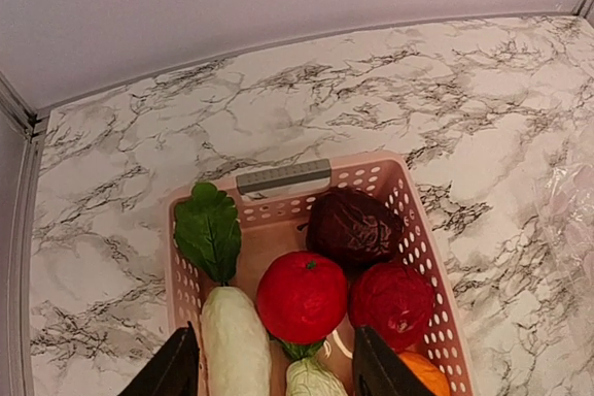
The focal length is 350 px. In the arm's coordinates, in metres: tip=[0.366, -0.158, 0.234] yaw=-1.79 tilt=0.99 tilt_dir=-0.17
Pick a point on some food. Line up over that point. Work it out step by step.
Food: at (302, 298)
Spot straight below the gripper: (292, 352)
Offset right in the image ≈ 0.009 m
Offset up in the image ≈ 0.040 m
Image right, in the arm's axes = (cos(yaw), sin(yaw)) = (cos(-1.79), sin(-1.79)) = (-0.217, -0.976)
Image up, in the arm's axes = (-sin(yaw), cos(yaw)) = (0.976, -0.217)
Move = offset right * image right + offset up * image up = 0.009 * (-0.217, -0.976) + 0.040 * (0.976, -0.217) = (0.037, -0.017) m
New position = tip + move = (0.366, -0.158) + (0.037, -0.017) = (0.403, -0.175) m
Length of the move = sqrt(0.037^2 + (-0.017)^2) = 0.041 m
Already lined up (within 0.02 m)? 0.041 >= 0.02, so no
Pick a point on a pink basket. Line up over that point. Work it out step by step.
Pink basket: at (419, 243)
Spot straight below the gripper: (292, 352)
Offset right in the image ≈ 0.109 m
Offset up in the image ≈ 0.078 m
Image right, in the arm's axes = (cos(yaw), sin(yaw)) = (cos(-1.79), sin(-1.79)) = (-0.217, -0.976)
Image up, in the arm's axes = (-sin(yaw), cos(yaw)) = (0.976, -0.217)
Move = offset right * image right + offset up * image up = 0.109 * (-0.217, -0.976) + 0.078 * (0.976, -0.217) = (0.052, -0.123) m
New position = tip + move = (0.366, -0.158) + (0.052, -0.123) = (0.418, -0.281) m
Length of the move = sqrt(0.052^2 + (-0.123)^2) = 0.134 m
Already lined up (within 0.02 m)? 0.134 >= 0.02, so no
